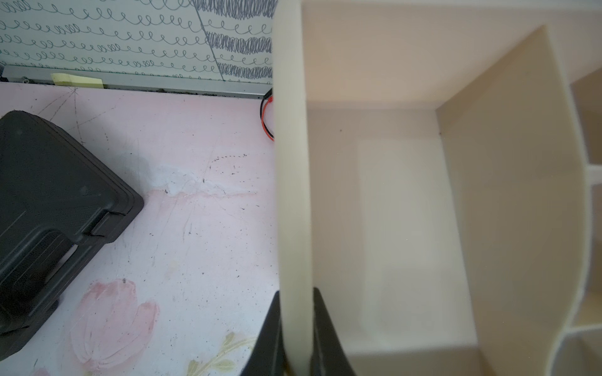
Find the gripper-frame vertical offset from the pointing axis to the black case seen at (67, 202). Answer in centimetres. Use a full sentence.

The TCP, moving up or down in the gripper's own frame to center on the black case seen at (67, 202), needs to go 4.5 centimetres down.

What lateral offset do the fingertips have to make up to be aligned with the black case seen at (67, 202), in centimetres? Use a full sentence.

The horizontal offset in the image from the tool tip to the black case seen at (67, 202) is 27.3 centimetres to the left.

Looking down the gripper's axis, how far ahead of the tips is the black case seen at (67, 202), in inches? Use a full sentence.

The approach-axis offset between the TCP and the black case seen at (67, 202) is 6.0 inches.

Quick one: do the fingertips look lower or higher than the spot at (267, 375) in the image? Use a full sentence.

The fingertips are higher in the image.

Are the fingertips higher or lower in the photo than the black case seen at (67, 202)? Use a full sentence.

The fingertips are lower in the photo.

